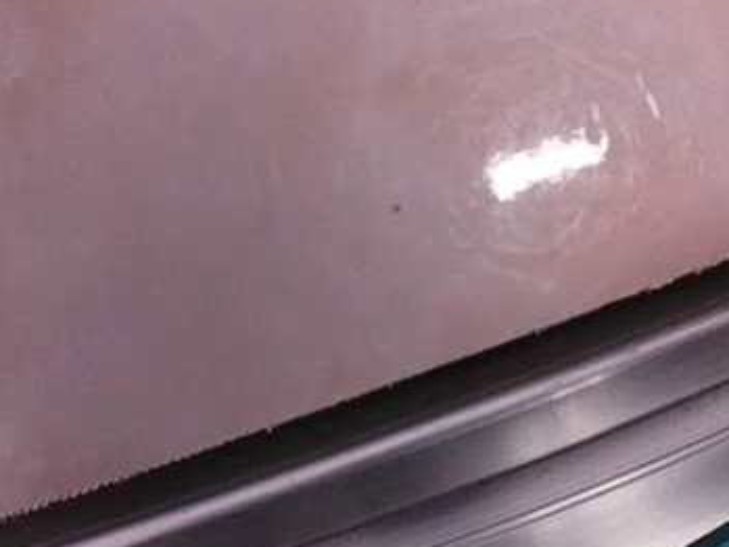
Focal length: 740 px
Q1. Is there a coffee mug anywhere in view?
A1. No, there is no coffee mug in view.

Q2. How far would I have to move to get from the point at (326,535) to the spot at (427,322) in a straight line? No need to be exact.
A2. 30 millimeters

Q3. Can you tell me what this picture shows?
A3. It shows a smooth, pinkish surface with a bright glare spot and a small dark speck, bordered by a dark, shiny, ridged strip running diagonally along the bottom.

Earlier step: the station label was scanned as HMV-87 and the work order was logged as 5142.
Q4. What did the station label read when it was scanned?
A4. HMV-87

